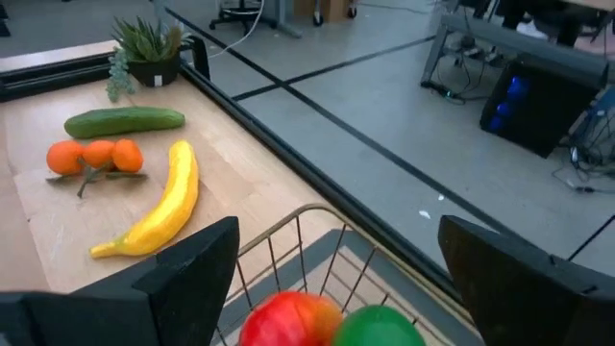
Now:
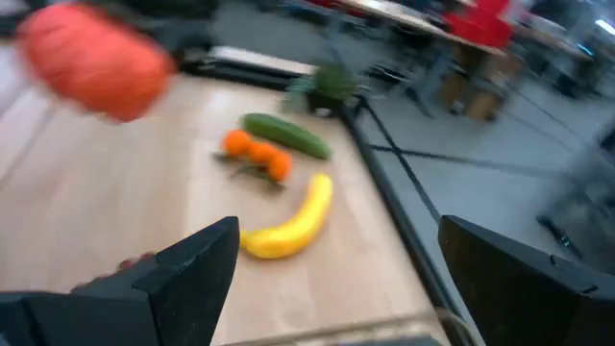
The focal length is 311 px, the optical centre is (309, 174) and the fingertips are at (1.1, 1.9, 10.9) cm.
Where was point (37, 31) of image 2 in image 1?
out of view
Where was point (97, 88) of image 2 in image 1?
out of view
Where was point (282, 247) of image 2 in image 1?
[160, 231]
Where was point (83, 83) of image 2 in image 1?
out of view
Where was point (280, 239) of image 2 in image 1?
[156, 225]
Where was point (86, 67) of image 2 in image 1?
out of view
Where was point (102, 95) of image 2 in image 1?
out of view
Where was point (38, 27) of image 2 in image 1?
out of view
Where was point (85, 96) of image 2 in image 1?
out of view
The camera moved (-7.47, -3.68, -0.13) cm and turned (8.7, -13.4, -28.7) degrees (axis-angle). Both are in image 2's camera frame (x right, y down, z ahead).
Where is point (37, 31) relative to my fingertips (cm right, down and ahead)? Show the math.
In image 1: out of view, so can't triangulate
Estimated depth: about 17.4 cm
Right of the camera: about -15.4 cm
Down from the camera: about -8.1 cm
Offset = (right, down, depth) - fingertips = (-15.4, -8.1, 17.4) - (1.1, 1.9, 10.9) = (-16.5, -10.0, 6.5) cm
Would closing now pinch that exact spot? no
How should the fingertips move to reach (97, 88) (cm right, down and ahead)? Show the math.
In image 1: out of view, so can't triangulate
Estimated depth: about 17.8 cm
Right of the camera: about -12.3 cm
Down from the camera: about -5.0 cm
Offset = (right, down, depth) - fingertips = (-12.3, -5.0, 17.8) - (1.1, 1.9, 10.9) = (-13.4, -6.9, 6.9) cm
Would closing now pinch that exact spot? no
